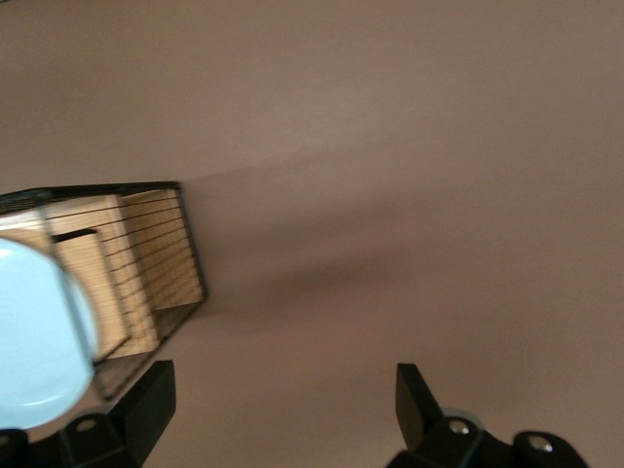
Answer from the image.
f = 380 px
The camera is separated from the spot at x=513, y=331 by 509 millimeters.
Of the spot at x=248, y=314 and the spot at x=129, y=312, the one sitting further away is the spot at x=248, y=314.
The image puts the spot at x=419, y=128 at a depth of 468 millimeters.
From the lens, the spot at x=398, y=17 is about 447 millimeters away.
